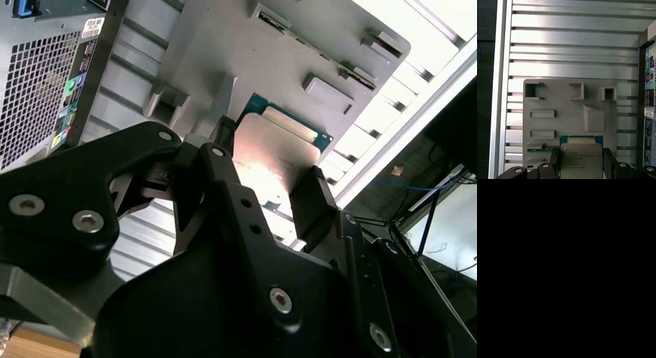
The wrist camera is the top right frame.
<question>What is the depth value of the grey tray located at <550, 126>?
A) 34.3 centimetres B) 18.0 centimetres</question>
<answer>A</answer>
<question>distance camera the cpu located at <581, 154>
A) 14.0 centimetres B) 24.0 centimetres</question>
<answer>A</answer>
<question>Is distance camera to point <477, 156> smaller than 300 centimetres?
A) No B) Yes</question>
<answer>B</answer>
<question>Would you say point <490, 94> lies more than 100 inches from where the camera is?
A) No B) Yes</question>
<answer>A</answer>
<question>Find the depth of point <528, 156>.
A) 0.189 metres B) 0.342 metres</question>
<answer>B</answer>
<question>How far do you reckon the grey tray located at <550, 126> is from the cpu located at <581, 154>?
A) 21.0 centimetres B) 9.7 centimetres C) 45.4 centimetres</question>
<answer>A</answer>
